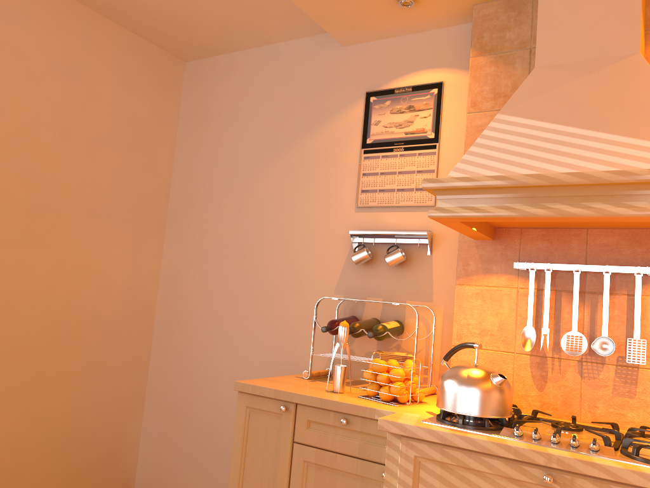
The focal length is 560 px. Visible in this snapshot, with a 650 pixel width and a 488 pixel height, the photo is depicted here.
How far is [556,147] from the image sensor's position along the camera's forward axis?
1.81 meters

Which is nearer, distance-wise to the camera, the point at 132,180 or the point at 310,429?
the point at 310,429

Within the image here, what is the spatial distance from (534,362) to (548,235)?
495mm

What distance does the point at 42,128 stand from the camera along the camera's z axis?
2.84m

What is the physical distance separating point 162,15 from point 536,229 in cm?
225

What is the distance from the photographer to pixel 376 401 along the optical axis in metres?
2.11

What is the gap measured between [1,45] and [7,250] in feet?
3.18

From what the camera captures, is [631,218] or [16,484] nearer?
[631,218]

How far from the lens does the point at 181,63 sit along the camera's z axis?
3.64 metres

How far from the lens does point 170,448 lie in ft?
10.8

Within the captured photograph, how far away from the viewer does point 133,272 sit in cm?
334

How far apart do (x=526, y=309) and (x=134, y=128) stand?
241 centimetres

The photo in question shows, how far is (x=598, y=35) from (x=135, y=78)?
2494 mm

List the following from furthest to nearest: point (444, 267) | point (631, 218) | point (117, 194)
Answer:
point (117, 194), point (444, 267), point (631, 218)

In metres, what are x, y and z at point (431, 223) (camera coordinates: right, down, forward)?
(0.50, -0.09, 2.63)

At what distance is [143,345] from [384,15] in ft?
7.61

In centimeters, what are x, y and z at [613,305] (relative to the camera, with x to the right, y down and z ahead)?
(105, 23, 205)

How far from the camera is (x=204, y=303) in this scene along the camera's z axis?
3296mm

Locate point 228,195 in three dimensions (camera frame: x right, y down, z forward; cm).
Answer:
(-57, -29, 331)

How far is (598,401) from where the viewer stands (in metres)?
2.04

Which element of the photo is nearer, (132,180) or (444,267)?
(444,267)

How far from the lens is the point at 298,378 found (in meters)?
2.57

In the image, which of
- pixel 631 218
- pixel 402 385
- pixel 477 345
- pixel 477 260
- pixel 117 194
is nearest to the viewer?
pixel 631 218
